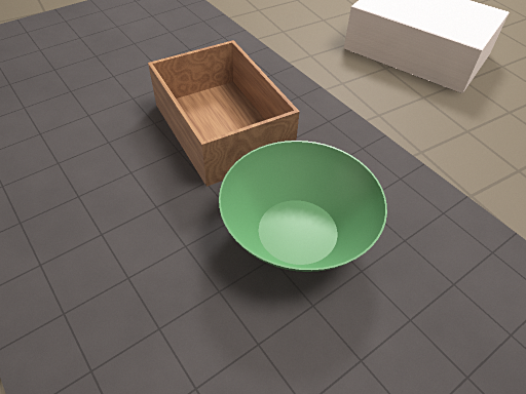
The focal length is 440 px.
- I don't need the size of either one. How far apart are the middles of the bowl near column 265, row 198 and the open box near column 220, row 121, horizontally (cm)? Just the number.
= 13
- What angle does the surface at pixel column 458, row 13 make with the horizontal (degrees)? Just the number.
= 0
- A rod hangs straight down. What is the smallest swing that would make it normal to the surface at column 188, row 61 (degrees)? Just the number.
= 90
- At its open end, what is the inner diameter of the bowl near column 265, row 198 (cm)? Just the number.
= 11
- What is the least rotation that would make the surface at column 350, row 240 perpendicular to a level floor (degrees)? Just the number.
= 38
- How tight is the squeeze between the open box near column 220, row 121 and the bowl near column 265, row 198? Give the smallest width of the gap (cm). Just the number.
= 2
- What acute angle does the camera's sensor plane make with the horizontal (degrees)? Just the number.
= 40
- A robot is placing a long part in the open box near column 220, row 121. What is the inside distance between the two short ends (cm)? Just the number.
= 11
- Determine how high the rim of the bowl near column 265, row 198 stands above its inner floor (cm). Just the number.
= 4
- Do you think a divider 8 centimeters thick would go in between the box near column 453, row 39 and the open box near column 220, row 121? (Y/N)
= Y
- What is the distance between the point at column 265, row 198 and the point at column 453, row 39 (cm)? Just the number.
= 25
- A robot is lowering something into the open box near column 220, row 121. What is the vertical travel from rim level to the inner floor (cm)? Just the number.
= 4
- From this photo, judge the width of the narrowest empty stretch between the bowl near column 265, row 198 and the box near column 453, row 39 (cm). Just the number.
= 19
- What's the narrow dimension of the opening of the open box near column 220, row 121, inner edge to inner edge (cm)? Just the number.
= 8
